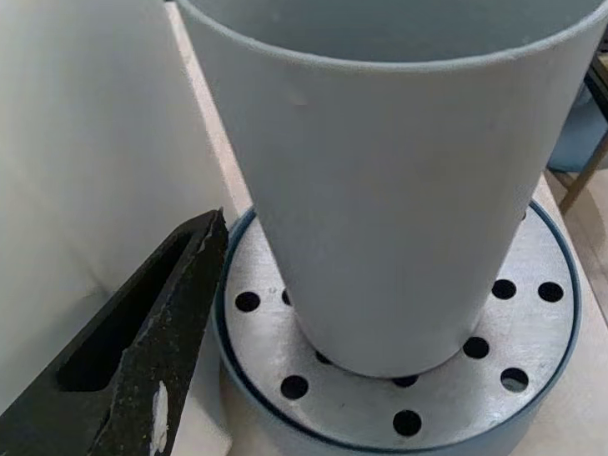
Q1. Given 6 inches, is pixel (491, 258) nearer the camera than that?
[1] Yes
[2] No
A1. [1]

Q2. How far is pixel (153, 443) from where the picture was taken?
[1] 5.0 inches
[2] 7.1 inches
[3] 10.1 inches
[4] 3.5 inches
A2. [4]

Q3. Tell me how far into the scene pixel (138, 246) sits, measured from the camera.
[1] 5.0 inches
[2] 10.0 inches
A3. [1]

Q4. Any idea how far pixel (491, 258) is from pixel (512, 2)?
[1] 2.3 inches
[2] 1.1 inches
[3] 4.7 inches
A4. [1]

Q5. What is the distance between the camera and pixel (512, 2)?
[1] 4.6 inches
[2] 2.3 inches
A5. [1]

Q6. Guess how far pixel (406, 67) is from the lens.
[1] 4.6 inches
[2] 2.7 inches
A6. [2]

